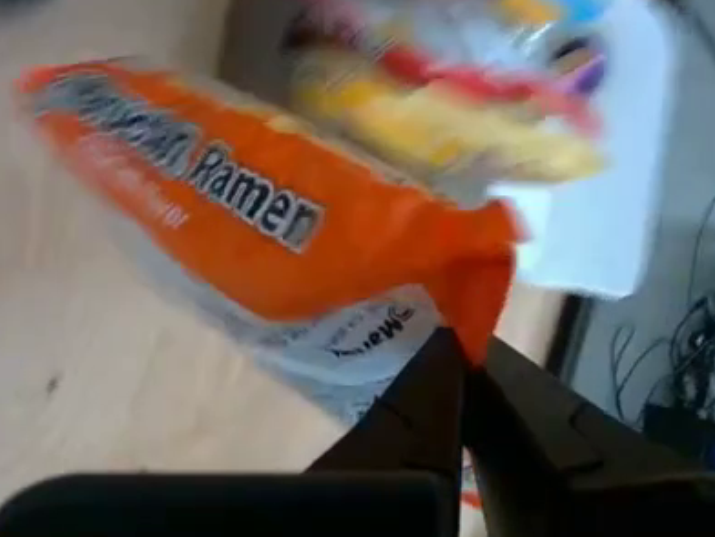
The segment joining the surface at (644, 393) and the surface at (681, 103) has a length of 117.9 centimeters.
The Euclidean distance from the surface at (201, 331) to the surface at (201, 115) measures 18.1 centimeters.
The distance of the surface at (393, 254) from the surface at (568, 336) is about 40.0 centimeters.
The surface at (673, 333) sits 240.9 centimeters from the camera.
